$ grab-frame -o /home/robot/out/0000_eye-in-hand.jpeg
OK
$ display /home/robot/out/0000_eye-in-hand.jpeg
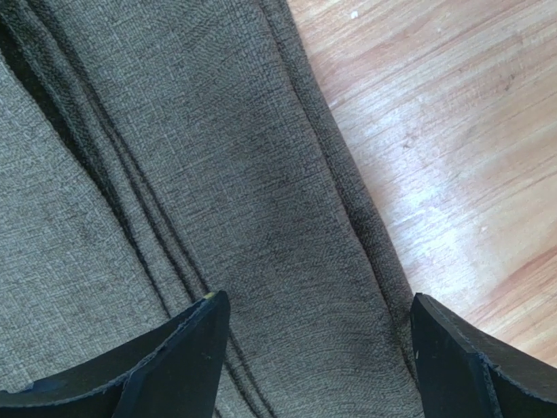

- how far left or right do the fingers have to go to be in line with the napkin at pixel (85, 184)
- Left: 0.078 m
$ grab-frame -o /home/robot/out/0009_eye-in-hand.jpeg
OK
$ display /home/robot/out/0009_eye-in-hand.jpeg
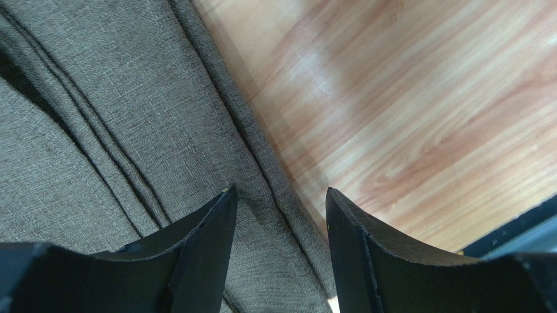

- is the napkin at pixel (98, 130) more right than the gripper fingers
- No
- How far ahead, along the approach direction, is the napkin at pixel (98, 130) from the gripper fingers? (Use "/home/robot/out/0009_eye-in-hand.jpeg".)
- 0.017 m
